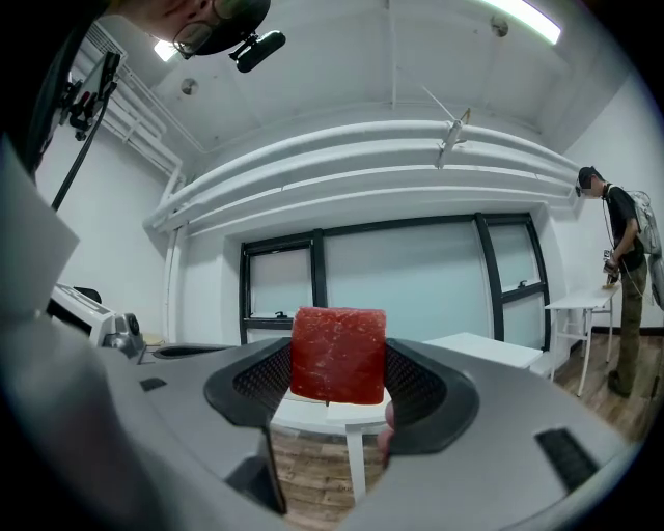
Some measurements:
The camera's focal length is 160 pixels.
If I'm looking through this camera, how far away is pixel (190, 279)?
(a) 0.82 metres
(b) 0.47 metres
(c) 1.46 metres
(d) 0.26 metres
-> (c) 1.46 metres
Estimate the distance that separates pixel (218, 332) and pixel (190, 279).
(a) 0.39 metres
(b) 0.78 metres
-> (b) 0.78 metres
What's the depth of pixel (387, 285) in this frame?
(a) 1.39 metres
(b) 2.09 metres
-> (a) 1.39 metres
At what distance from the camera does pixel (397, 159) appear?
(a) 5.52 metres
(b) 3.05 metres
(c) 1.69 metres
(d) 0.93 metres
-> (d) 0.93 metres
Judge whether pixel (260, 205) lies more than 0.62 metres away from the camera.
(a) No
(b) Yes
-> (b) Yes
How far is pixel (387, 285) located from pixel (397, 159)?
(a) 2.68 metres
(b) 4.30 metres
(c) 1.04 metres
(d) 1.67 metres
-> (c) 1.04 metres
